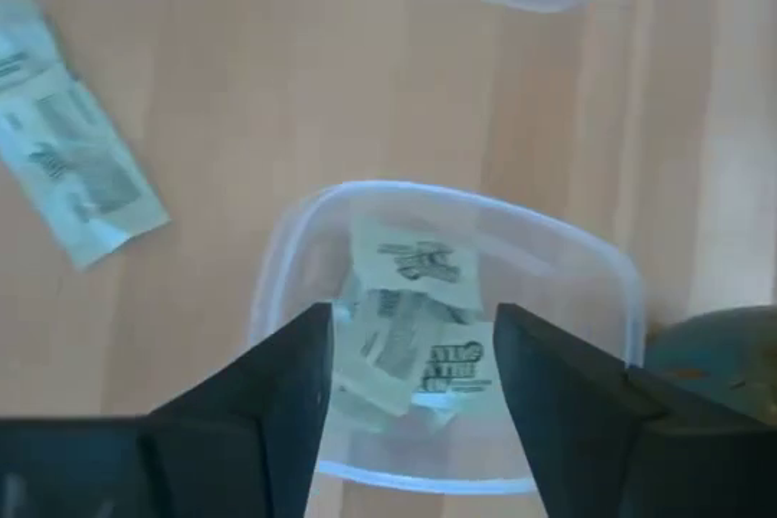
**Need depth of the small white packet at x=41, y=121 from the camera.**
It's 15.4 cm away.

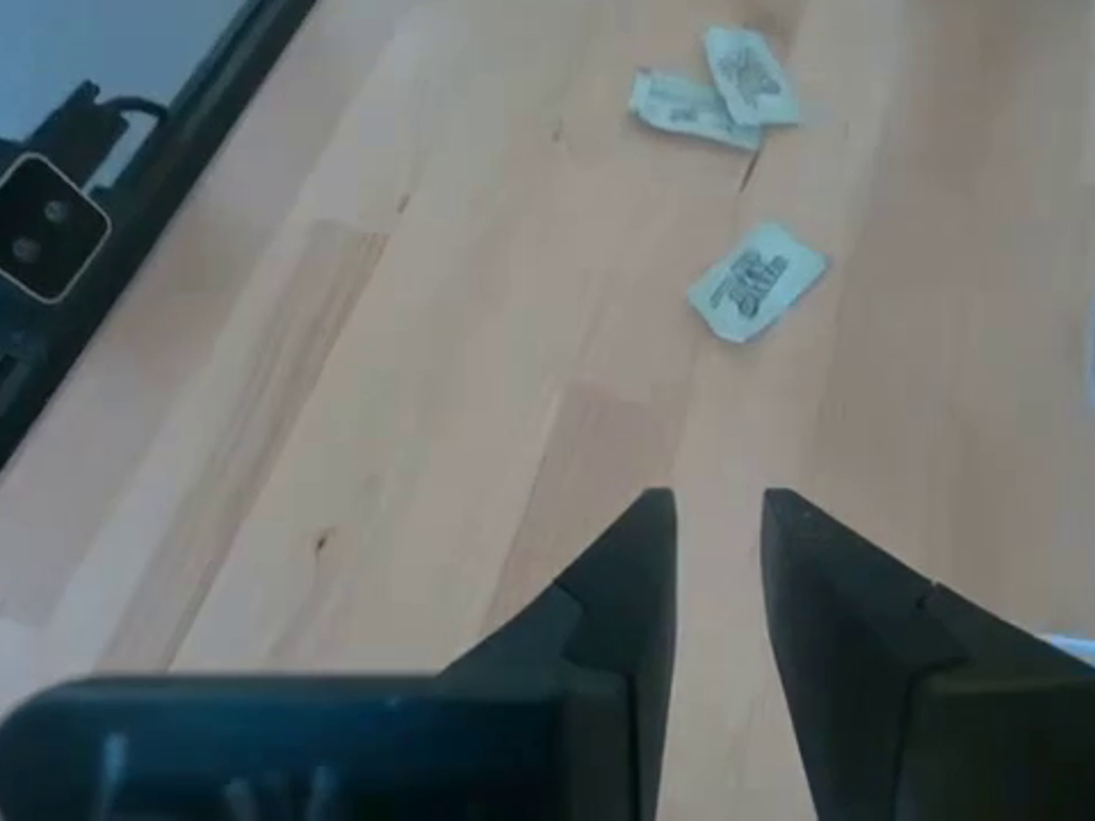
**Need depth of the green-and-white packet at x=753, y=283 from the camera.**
It's 30.6 cm away.

